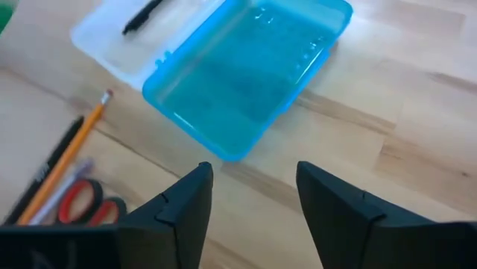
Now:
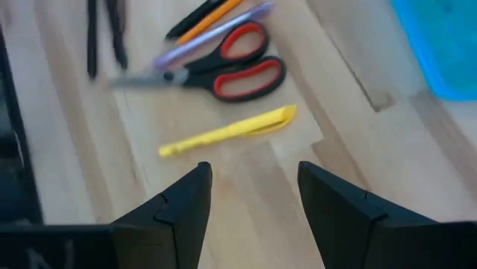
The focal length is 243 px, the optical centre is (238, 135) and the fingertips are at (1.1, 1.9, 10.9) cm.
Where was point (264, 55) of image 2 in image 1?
[103, 202]
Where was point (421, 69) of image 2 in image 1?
[211, 149]
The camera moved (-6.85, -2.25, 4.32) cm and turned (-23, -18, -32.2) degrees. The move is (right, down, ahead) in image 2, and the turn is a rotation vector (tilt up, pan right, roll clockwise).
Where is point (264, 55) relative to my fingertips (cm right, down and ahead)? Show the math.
Match in image 1: (103, 202)
Lens distortion: small
With the camera's turn undone = (103, 202) rotated by (23, 18, 32.2) degrees = (199, 50)
Parallax in x = 199 − 264 = -65 px
Pixels from centre = 199 − 238 = -39 px
Depth = (focal length × move right − pixels from centre × move ahead) ÷ parallax = (243 × (-6.85) − (-39) × 4.32) ÷ (-65) = (-1664.55 − (-168.48)) ÷ (-65) = -1496.07 ÷ (-65) = 23.0 cm
Right of the camera = (x − centre x) × depth ÷ focal length = (264 − 238) × 23.0 ÷ 243 = 2.5 cm
Down from the camera = (y − centre y) × depth ÷ focal length = (55 − 135) × 23.0 ÷ 243 = -7.6 cm
Offset = (right, down, depth) − fingertips = (2.5, -7.6, 23.0) − (1.1, 1.9, 10.9) = (1.4, -9.5, 12.1) cm
Between the fingers? no
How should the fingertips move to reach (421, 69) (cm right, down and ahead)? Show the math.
Match in image 1: (211, 149)
Lens distortion: small
With the camera's turn undone = (211, 149) rotated by (23, 18, 32.2) degrees = (311, 56)
Parallax in x = 311 − 421 = -110 px
Pixels from centre = 311 − 238 = 73 px
Depth = (focal length × move right − pixels from centre × move ahead) ÷ parallax = (243 × (-6.85) − 73 × 4.32) ÷ (-110) = (-1664.55 − 315.36) ÷ (-110) = -1979.91 ÷ (-110) = 18.0 cm
Right of the camera ≈ 13.7 cm
Down from the camera ≈ -5.0 cm
Offset = (right, down, depth) − fingertips = (13.7, -5.0, 18.0) − (1.1, 1.9, 10.9) = (12.6, -6.9, 7.1) cm
Between the fingers? no
